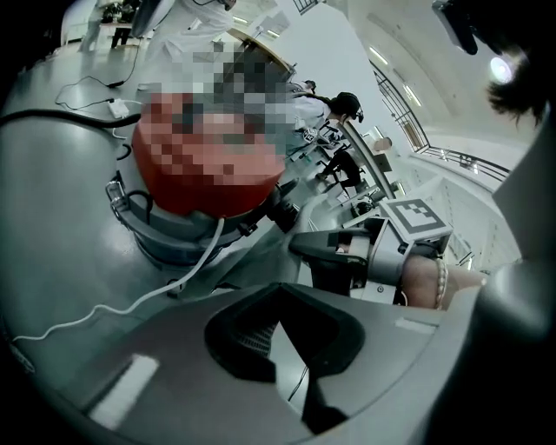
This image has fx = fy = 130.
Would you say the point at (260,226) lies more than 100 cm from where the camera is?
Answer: nope
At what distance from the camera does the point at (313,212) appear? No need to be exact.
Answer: 122 cm
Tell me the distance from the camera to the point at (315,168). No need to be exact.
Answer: 208 cm
